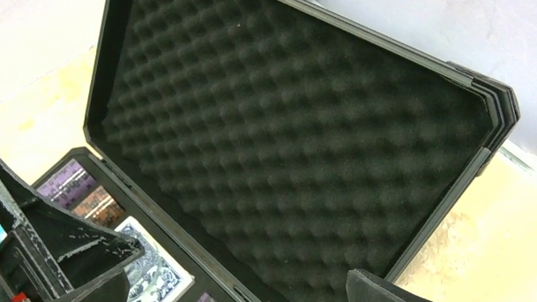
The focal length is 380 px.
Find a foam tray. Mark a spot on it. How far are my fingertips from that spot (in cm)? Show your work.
Where the fingertips would meet: pixel (237, 278), depth ≈ 14.6 cm
Foam tray: pixel (297, 139), depth ≈ 27.7 cm
Forward = object depth - fingertip depth = 27.7 - 14.6 = 13.1 cm
Right of the fingertips ≈ 4.2 cm
Down from the fingertips ≈ -6.8 cm
Straight-line distance = √(forward² + right² + down²) = √(13.1² + 4.2² + (-6.8)²) = 15.3 cm
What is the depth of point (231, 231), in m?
0.325
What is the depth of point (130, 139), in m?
0.394
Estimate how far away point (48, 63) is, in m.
0.556
